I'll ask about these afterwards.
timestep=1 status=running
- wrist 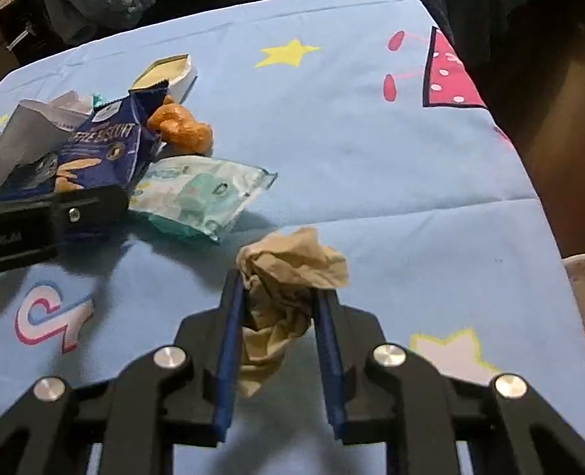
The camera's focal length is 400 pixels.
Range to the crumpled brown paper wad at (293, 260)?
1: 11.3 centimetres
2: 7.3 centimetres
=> 1
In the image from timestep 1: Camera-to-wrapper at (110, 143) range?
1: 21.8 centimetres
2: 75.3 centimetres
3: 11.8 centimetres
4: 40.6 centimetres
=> 1
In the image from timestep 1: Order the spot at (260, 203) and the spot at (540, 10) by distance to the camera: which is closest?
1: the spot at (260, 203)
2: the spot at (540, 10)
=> 1
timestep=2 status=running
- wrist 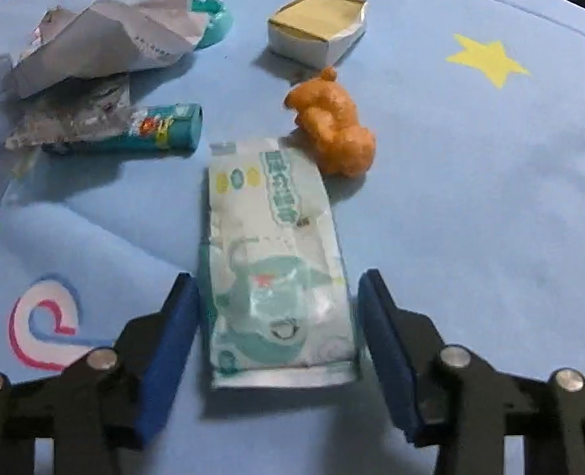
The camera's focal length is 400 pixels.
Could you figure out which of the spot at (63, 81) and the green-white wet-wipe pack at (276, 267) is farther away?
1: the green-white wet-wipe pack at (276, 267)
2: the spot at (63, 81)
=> 2
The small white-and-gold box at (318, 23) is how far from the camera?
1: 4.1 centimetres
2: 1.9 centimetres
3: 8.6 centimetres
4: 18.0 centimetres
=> 4
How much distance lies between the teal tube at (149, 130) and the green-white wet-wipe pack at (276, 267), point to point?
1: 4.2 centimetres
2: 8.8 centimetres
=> 2
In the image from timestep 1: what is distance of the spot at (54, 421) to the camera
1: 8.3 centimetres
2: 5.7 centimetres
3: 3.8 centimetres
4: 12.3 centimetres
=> 2
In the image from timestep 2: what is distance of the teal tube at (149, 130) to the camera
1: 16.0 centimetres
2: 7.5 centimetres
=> 1
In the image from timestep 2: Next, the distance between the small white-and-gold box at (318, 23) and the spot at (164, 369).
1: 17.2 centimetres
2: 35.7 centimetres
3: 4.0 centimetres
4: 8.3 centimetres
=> 1
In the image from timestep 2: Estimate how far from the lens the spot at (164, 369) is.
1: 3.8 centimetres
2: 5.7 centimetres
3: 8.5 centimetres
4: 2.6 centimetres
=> 3
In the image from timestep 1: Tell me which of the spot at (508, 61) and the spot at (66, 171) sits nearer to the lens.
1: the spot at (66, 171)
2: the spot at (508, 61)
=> 1
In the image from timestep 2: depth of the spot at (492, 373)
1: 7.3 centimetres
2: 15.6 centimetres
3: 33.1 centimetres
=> 1
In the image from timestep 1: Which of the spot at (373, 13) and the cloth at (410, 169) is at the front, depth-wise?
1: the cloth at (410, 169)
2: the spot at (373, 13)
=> 1
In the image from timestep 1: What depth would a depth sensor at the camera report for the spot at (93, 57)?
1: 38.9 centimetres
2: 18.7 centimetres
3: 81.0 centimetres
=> 1
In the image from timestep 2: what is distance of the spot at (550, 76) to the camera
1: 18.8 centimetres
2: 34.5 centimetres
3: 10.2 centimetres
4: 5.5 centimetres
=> 1
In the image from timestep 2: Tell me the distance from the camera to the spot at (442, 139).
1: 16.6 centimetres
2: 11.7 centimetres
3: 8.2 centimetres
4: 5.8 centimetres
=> 1
